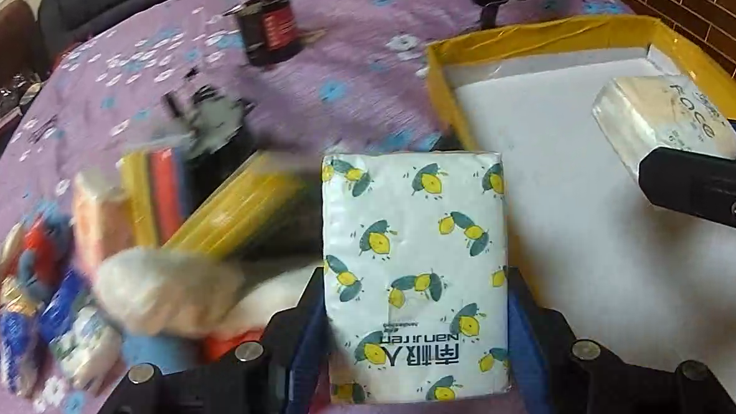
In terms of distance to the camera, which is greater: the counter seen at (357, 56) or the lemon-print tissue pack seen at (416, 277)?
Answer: the counter
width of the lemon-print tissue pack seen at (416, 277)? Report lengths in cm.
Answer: about 5.0 centimetres
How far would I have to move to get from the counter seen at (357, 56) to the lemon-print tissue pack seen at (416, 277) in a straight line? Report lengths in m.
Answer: about 0.274 metres
